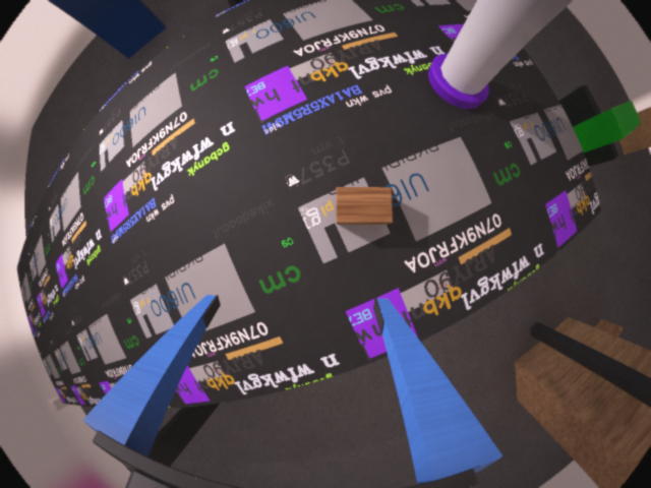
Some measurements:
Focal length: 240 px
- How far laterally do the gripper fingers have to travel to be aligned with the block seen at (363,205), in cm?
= 5.7 right
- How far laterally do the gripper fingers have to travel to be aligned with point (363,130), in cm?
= 6.6 right
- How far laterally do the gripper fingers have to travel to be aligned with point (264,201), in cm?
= 5.3 left
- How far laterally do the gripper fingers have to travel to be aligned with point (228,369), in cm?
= 12.0 left
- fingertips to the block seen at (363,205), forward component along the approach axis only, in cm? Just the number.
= 10.9
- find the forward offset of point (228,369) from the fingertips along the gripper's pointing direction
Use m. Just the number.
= 0.088
